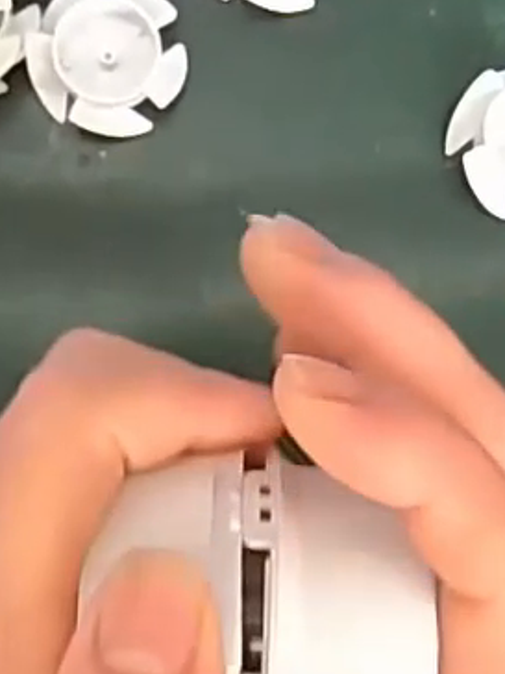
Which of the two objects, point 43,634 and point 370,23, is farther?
point 370,23

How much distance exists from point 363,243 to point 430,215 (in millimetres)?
21

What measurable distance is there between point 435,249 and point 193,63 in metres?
0.09

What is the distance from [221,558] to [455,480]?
0.115ft

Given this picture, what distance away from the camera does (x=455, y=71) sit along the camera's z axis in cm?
30.1

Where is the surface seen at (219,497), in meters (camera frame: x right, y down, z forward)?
(-0.005, 0.024, 0.157)

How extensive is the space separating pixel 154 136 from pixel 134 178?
0.01 m

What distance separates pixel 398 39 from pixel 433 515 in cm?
19.3

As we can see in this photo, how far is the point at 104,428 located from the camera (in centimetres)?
14.9

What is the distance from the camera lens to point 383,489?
0.14m

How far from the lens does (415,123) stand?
0.30 m

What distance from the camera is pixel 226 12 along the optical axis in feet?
0.97

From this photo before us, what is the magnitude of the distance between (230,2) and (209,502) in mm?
183

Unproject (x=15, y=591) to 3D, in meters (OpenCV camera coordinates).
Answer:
(-0.032, 0.034, 0.143)

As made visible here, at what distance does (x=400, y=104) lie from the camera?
30.0cm

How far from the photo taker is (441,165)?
0.30 metres

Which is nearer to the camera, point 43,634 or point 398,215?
point 43,634

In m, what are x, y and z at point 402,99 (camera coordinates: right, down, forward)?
(0.042, -0.067, 0.300)

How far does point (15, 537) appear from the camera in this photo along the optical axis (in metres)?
0.14

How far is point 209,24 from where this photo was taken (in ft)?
0.97
